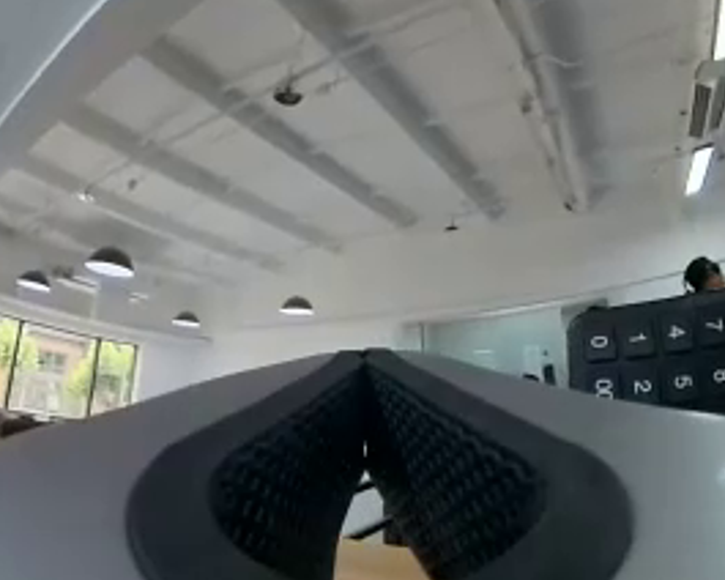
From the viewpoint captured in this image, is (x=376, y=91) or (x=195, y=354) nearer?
(x=376, y=91)

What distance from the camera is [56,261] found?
21.453 ft

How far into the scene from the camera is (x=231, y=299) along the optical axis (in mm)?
8504

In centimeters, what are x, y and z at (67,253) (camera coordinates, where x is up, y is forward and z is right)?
(37.0, 667.5, -531.7)

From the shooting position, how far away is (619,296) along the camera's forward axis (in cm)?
541.9

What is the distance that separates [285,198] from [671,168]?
18.369 ft

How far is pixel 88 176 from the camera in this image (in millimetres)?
4962

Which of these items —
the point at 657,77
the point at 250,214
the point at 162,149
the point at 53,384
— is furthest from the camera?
the point at 53,384

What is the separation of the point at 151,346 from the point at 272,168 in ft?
15.480

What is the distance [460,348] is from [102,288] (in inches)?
251.42

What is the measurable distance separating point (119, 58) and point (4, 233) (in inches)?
276.51

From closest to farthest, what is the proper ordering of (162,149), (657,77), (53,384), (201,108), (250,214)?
(657,77) → (201,108) → (162,149) → (250,214) → (53,384)

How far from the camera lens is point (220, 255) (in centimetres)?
714.4

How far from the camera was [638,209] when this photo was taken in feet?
17.456

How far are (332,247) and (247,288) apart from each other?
203.2 cm

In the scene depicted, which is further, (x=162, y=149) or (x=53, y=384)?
(x=53, y=384)

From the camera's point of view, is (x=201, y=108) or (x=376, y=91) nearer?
(x=376, y=91)

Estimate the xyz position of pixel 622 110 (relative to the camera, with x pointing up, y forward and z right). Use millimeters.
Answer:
(1667, 3525, 2690)

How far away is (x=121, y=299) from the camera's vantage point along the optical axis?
7.206 meters

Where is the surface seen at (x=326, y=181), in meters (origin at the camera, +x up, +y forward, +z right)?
(1.377, 5.216, -0.466)

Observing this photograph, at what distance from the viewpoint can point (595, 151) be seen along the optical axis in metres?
4.308

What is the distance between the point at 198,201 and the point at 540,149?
468.6 cm

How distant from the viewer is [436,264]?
689.7 cm
